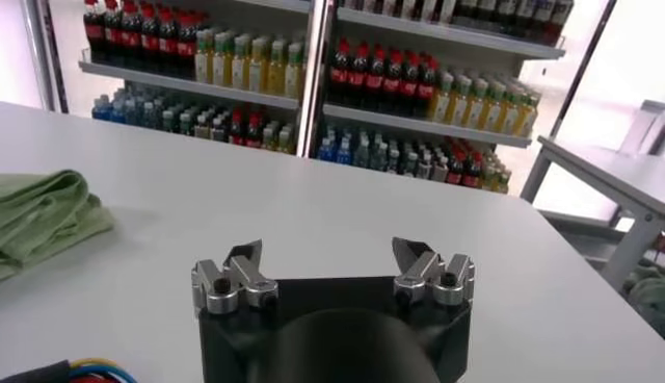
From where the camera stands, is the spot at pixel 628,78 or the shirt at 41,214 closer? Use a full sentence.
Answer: Checking the spot at pixel 628,78 against the shirt at 41,214, the one with less depth is the shirt at 41,214.
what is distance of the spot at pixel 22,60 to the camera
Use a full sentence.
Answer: Relative to the camera, the spot at pixel 22,60 sits at a depth of 201 centimetres.
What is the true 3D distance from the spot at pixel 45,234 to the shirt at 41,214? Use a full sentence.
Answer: The distance of the spot at pixel 45,234 from the shirt at 41,214 is about 2 centimetres.
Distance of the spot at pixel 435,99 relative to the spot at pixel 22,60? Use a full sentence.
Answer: Taking depth into account, the spot at pixel 22,60 and the spot at pixel 435,99 are 236 centimetres apart.
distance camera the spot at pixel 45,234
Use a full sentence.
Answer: From the viewpoint of this photo, the spot at pixel 45,234 is 34 centimetres away.
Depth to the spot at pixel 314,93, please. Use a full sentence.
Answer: The camera sees the spot at pixel 314,93 at a depth of 131 centimetres.
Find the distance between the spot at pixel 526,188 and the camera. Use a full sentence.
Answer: From where the picture was taken, the spot at pixel 526,188 is about 135 centimetres away.
